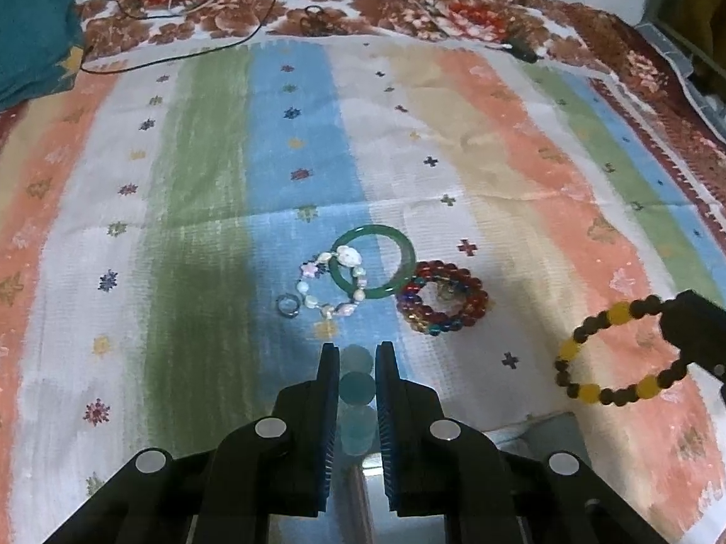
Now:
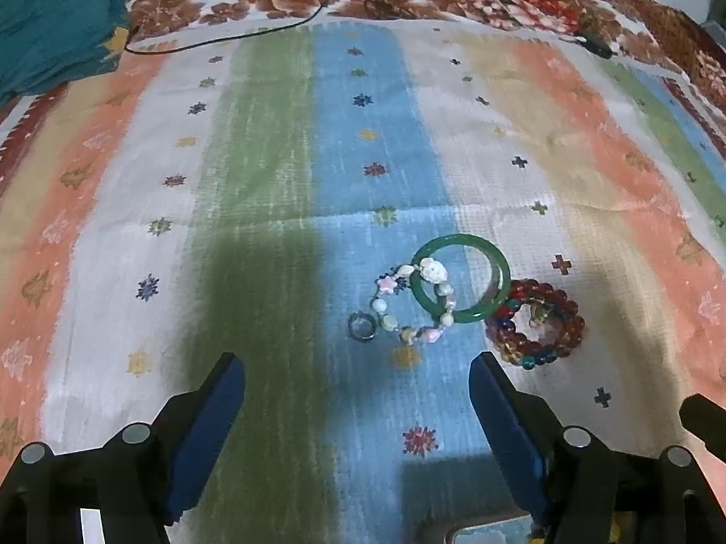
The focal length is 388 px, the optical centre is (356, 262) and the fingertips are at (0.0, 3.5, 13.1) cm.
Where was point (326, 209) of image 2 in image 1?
[257, 209]
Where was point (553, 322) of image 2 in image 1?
[458, 296]
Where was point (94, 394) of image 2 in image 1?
[64, 377]
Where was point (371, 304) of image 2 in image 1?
[296, 286]
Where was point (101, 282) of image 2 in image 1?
[67, 280]
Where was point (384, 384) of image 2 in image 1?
[307, 352]
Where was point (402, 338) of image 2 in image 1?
[322, 313]
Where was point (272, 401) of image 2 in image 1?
[214, 371]
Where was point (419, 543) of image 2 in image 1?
[347, 490]
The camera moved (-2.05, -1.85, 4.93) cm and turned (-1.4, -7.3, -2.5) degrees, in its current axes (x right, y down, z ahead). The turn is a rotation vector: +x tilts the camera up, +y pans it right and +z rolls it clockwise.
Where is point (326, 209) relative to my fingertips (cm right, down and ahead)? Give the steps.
Match in image 1: (257, 209)
Lens distortion: too large to triangulate
Estimated depth ≈ 31.7 cm
Right of the camera = (x - centre x) × depth / focal length = (326 - 356) × 31.7 / 388 = -2.5 cm
Down from the camera = (y - centre y) × depth / focal length = (209 - 262) × 31.7 / 388 = -4.3 cm
Offset = (right, down, depth) - fingertips = (-2.5, -4.3, 31.7) - (0.0, 3.5, 13.1) = (-2.5, -7.8, 18.6) cm
Between the fingers? no
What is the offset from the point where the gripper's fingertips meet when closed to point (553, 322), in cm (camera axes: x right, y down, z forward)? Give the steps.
Match in image 1: (458, 296)
Lens distortion: too large to triangulate
Estimated depth ≈ 26.3 cm
Right of the camera ≈ 14.9 cm
Down from the camera ≈ 4.5 cm
Offset = (right, down, depth) - fingertips = (14.9, 4.5, 26.3) - (0.0, 3.5, 13.1) = (14.9, 1.0, 13.2) cm
Between the fingers? no
